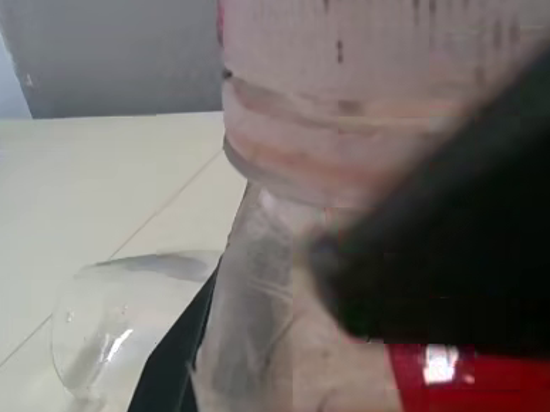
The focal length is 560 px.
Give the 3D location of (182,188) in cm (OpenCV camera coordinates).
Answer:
(-7.7, -1.6, 48.8)

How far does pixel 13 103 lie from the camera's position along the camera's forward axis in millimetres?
838

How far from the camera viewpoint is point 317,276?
0.069 metres

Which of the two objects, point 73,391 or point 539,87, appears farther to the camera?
point 73,391

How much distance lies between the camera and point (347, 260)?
66 mm

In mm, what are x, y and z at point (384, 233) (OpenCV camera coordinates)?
(12, 3, 62)

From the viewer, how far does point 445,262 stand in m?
0.060

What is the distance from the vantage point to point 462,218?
0.058 meters

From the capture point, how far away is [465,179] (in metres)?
0.056

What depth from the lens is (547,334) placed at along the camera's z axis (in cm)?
5.8

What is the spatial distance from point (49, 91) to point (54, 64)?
4.4 centimetres

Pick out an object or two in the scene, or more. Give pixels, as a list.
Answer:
- wine glass (118, 314)

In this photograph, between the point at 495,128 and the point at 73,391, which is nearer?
the point at 495,128

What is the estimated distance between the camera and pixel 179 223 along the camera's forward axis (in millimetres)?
429

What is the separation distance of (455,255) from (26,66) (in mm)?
879

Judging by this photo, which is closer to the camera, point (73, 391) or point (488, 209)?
point (488, 209)

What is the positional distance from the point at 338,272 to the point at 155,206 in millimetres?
409
